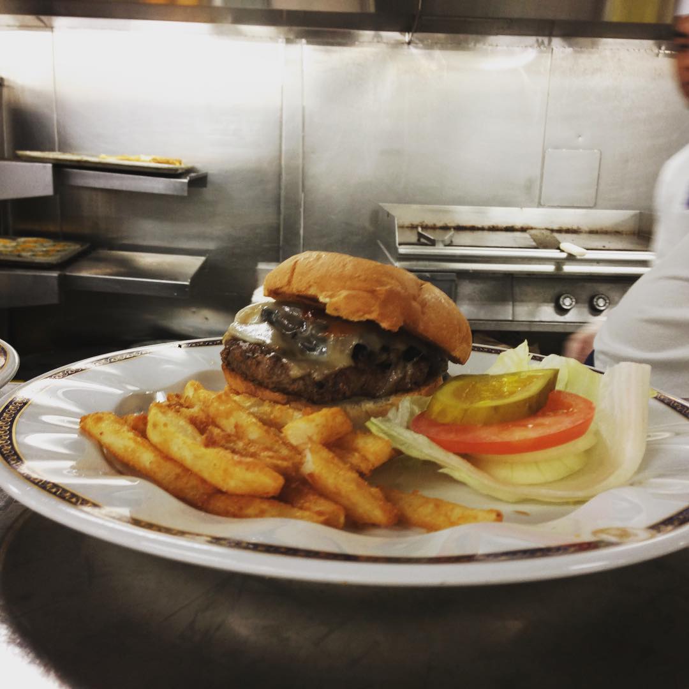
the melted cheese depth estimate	519 mm
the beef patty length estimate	110 mm
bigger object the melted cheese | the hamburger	the hamburger
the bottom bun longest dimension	101 mm
